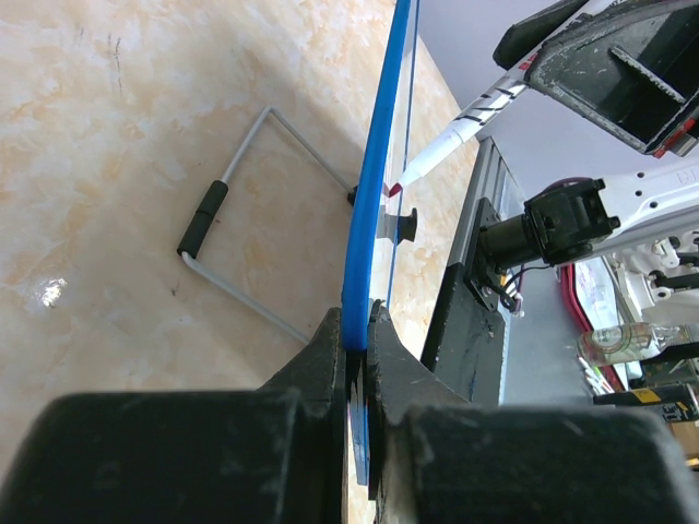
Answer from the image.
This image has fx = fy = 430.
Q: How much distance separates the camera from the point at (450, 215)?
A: 53.9 cm
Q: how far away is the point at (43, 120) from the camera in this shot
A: 19.4 cm
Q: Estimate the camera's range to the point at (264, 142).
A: 30.9 cm
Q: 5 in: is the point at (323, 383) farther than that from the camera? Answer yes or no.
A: no
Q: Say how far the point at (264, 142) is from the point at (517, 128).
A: 60.8 cm
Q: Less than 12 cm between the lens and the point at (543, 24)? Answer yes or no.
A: no
